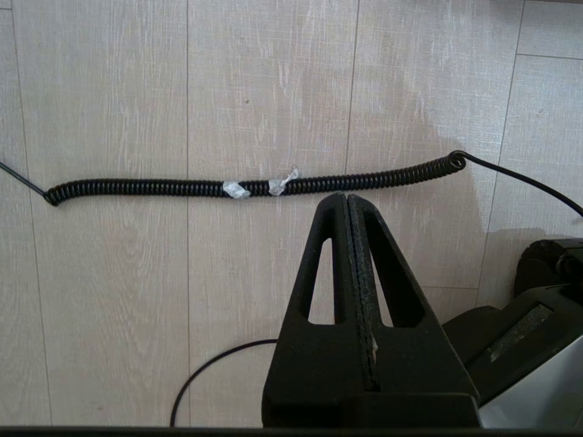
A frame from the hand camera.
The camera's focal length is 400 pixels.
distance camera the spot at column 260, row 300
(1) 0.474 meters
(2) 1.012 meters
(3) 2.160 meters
(1) 0.474 meters
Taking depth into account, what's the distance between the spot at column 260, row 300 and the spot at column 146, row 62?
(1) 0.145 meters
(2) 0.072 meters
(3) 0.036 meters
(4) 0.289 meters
(4) 0.289 meters
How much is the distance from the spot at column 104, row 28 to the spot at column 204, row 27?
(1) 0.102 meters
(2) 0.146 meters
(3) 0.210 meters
(1) 0.102 meters
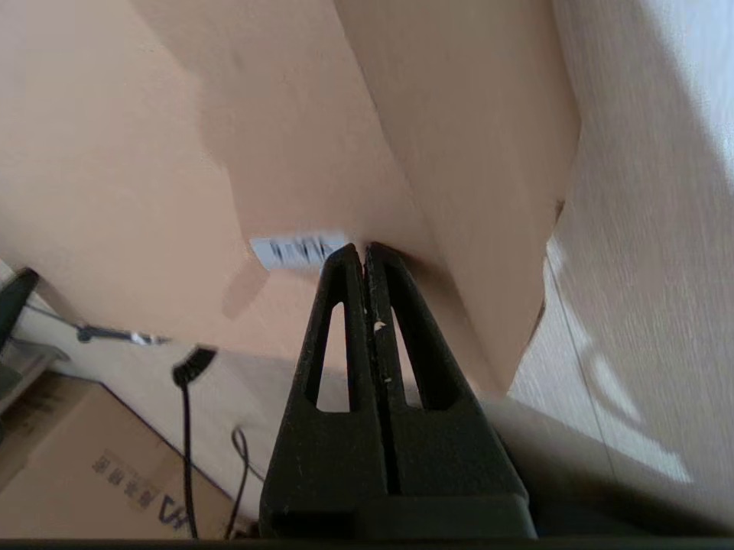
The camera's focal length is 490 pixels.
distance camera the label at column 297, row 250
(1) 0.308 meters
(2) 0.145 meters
(2) 0.145 meters
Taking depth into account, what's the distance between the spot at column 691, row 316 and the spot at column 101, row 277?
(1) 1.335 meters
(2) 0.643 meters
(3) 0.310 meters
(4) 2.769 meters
(3) 0.310 meters
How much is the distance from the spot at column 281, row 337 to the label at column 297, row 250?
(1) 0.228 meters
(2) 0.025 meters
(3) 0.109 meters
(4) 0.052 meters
(4) 0.052 meters
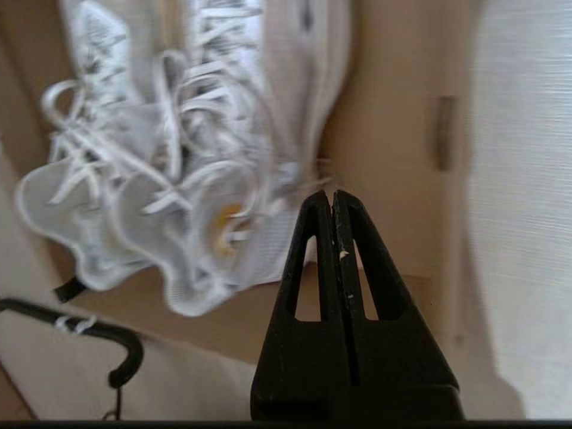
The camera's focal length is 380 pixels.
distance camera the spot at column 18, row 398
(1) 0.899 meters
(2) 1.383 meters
(1) 0.899 meters
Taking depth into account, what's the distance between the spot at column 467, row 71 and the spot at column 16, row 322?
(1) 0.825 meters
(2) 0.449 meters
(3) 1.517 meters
(1) 0.825 meters
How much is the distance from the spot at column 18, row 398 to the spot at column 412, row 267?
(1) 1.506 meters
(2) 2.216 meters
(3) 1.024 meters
(3) 1.024 meters
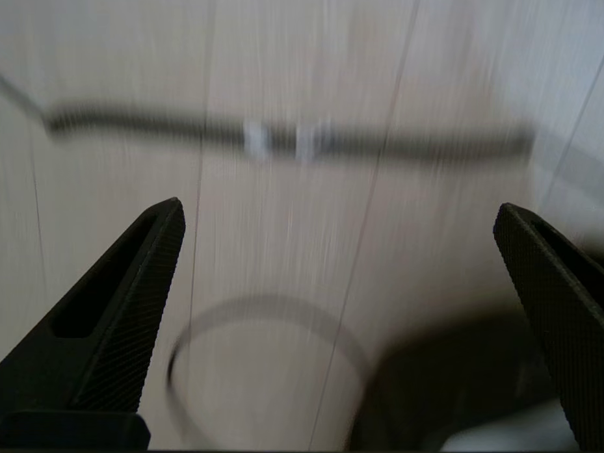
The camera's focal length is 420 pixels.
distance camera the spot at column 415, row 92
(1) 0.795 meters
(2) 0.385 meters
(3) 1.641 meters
(2) 0.385 meters
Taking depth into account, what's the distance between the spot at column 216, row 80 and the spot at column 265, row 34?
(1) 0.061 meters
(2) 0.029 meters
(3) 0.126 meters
(1) 0.061 meters
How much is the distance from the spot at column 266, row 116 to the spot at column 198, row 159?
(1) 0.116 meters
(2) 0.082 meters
(2) 0.082 meters
